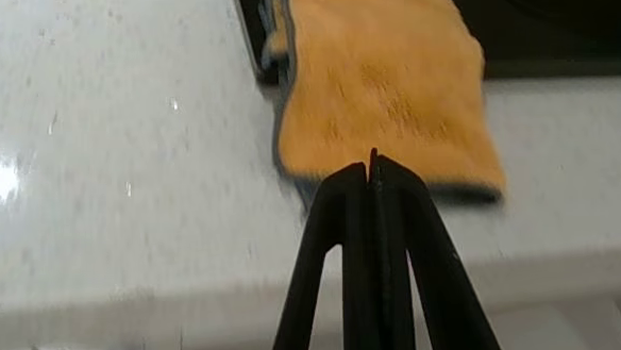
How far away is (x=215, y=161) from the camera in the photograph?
0.34 metres

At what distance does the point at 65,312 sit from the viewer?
0.921ft

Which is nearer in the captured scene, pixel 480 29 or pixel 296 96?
pixel 296 96

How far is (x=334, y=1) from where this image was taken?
14.81 inches

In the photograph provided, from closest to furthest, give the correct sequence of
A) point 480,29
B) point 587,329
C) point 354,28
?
point 354,28, point 480,29, point 587,329

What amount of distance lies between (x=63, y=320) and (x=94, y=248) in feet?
0.11

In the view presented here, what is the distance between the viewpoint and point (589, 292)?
14.34 inches

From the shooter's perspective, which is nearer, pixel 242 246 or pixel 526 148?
pixel 242 246

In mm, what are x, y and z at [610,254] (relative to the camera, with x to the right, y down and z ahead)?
(153, 41, 346)

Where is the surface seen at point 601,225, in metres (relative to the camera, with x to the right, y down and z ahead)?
(0.149, 0.026, 0.349)

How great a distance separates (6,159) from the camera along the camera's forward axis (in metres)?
0.32

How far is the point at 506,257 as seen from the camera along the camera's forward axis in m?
0.33

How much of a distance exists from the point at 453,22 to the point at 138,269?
0.723 ft

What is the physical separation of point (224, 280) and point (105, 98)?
12.3cm

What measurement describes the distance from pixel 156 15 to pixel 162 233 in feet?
0.50

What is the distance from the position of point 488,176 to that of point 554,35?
0.16 m

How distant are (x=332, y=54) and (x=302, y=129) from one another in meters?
0.04

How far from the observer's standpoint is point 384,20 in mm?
373

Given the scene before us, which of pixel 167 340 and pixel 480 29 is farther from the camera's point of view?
pixel 480 29

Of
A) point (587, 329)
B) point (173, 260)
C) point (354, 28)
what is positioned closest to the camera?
point (173, 260)

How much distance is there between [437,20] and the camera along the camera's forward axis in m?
0.38

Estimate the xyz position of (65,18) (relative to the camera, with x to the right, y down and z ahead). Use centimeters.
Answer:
(-14.0, -8.8, 38.7)

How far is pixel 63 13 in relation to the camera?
1.279 ft
